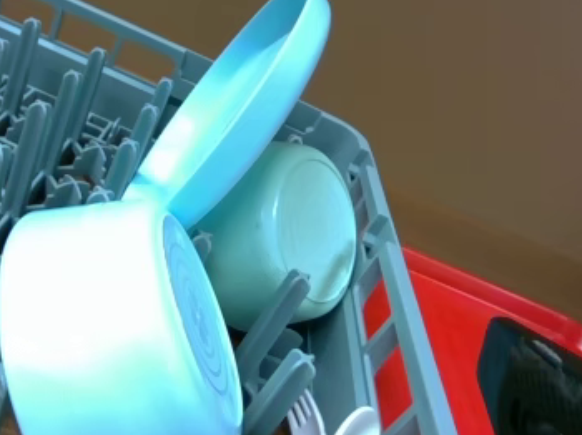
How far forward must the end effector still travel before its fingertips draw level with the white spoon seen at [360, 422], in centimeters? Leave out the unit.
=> 8.3
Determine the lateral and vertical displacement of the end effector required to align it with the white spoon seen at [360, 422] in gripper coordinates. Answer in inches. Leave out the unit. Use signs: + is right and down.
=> (+2.3, +5.1)
